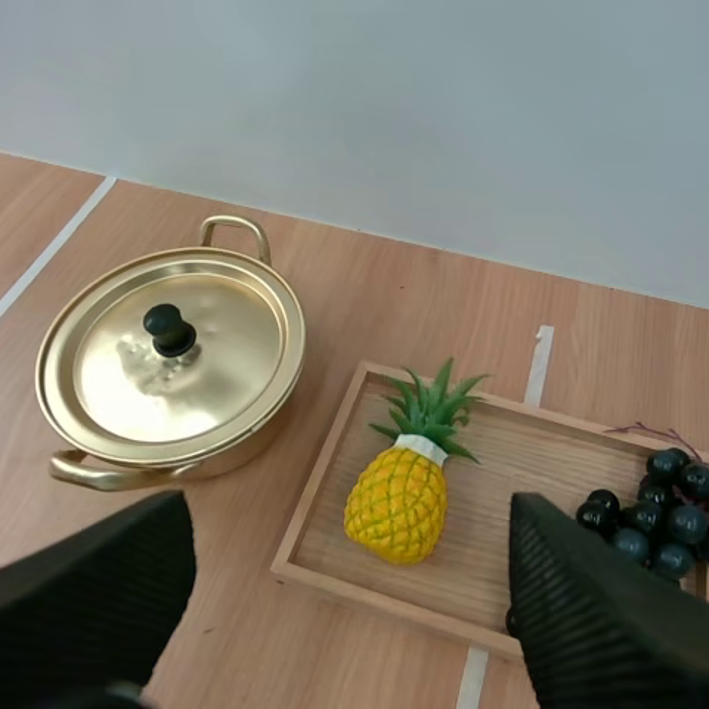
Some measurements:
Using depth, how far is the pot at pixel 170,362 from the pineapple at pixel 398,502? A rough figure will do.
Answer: 169 millimeters
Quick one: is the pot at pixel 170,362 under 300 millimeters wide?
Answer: yes
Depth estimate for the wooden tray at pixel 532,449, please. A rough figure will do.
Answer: 400 millimeters
